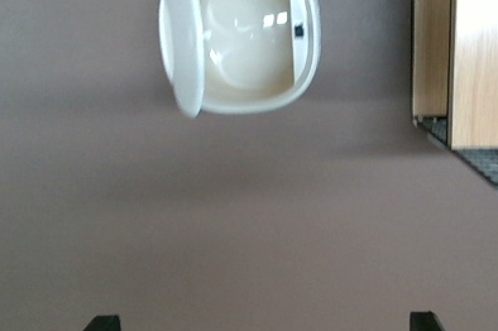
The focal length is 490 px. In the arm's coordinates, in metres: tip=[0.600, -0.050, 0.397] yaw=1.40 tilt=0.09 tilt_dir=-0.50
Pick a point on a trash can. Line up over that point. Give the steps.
Trash can: pixel (252, 34)
Spot straight below the gripper: (304, 112)
Error right in the image ≈ -0.055 m
Error up in the image ≈ 0.088 m
Image right, in the arm's axes = (cos(yaw), sin(yaw)) = (cos(1.40), sin(1.40)) = (0.170, 0.985)
Image up, in the arm's axes = (-sin(yaw), cos(yaw)) = (-0.985, 0.170)
Move = error right × image right + error up × image up = -0.055 × (0.170, 0.985) + 0.088 × (-0.985, 0.170) = (-0.096, -0.039) m
New position = tip + move = (0.600, -0.050) + (-0.096, -0.039) = (0.504, -0.089) m
Length of the move = √((-0.096)² + (-0.039)²) = 0.104 m
Lined up before the move (within 0.02 m)? 0.104 ≥ 0.02, so no
